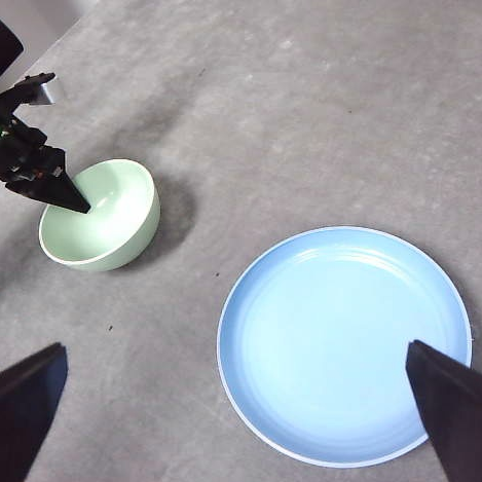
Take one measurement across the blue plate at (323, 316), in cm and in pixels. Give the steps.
Actual size: about 19.8 cm
Edges: (278, 450), (401, 240)
Size in the image = sqrt((401 - 278)^2 + (450 - 240)^2) = 243 px
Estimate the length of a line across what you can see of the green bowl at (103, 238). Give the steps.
Actual size: about 13.1 cm
Edges: (62, 263), (147, 171)
Size in the image = sqrt((147 - 62)^2 + (263 - 171)^2) = 125 px
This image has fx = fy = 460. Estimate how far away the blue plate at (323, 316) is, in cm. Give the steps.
Distance from the camera = focal length * actual size / size in the image = 460 * 19.8 / 243 = 37.5 cm
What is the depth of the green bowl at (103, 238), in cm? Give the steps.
Distance from the camera = focal length * actual size / size in the image = 460 * 13.1 / 125 = 48.2 cm
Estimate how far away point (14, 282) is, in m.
0.55
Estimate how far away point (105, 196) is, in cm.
54.1
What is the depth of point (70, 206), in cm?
51.5
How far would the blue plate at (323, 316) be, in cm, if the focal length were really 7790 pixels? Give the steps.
Distance from the camera = focal length * actual size / size in the image = 7790 * 19.8 / 243 = 634.7 cm
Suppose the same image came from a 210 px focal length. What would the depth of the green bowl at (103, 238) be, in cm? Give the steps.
Distance from the camera = focal length * actual size / size in the image = 210 * 13.1 / 125 = 22.0 cm
